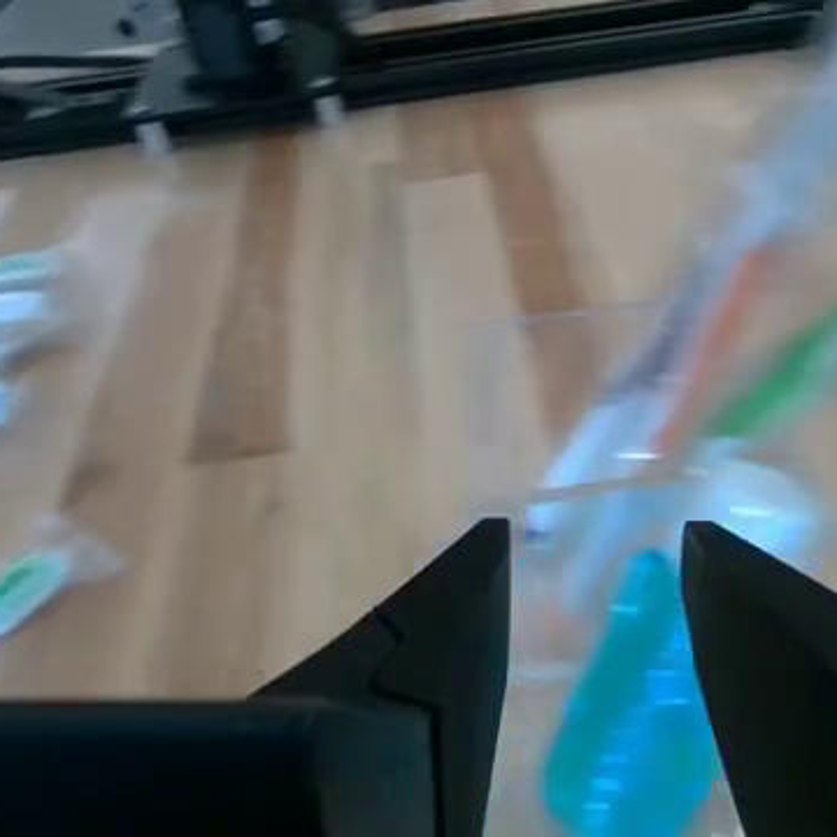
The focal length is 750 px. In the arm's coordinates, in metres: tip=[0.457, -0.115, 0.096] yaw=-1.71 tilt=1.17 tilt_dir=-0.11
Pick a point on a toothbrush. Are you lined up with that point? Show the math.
Toothbrush: pixel (17, 594)
Spot straight below the gripper: (602, 812)
Error right in the image ≈ -0.174 m
Error up in the image ≈ 0.061 m
Image right, in the arm's axes = (cos(yaw), sin(yaw)) = (cos(-1.71), sin(-1.71)) = (-0.139, -0.990)
Image up, in the arm's axes = (-sin(yaw), cos(yaw)) = (0.990, -0.139)
Move = error right · image right + error up · image up = -0.174 · (-0.139, -0.990) + 0.061 · (0.990, -0.139) = (0.085, 0.164) m
New position = tip + move = (0.457, -0.115) + (0.085, 0.164) = (0.542, 0.049) m
Length of the move = √(0.085² + 0.164²) = 0.185 m
Lined up (within 0.02 m)? 0.185 ≥ 0.02, so no
